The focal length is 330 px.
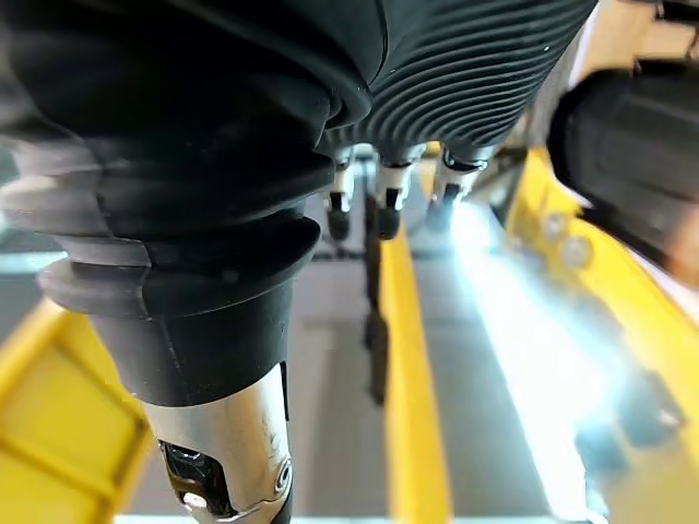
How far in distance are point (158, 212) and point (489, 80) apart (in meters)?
0.086

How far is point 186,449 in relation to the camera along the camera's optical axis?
7.8cm

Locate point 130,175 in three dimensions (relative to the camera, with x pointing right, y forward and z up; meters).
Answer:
(-0.033, 0.052, 0.016)

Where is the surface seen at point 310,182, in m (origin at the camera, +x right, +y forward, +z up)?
(-0.006, 0.068, 0.019)

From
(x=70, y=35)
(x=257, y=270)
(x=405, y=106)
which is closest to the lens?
(x=70, y=35)

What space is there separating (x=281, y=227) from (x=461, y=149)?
80 mm

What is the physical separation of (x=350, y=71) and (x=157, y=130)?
3.6 centimetres

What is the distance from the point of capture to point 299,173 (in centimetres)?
6.5

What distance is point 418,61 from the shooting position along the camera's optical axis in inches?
2.96

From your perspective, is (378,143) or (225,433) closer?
(225,433)

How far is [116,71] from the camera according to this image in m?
0.043

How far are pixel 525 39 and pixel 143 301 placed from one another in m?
0.098

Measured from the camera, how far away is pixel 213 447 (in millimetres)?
78

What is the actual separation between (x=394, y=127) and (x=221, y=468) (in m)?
0.107

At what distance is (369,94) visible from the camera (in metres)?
0.072

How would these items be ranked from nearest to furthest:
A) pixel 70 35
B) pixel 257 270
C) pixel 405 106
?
pixel 70 35, pixel 257 270, pixel 405 106

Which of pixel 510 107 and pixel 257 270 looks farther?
pixel 510 107

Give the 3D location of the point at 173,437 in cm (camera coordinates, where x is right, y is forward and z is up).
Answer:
(-3.9, 7.6, -3.8)

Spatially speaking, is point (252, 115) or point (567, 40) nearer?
point (252, 115)

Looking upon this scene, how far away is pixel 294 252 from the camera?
0.230ft

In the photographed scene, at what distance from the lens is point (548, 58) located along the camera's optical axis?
82 mm

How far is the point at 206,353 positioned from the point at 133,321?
0.050 feet

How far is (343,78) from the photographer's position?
6.1cm
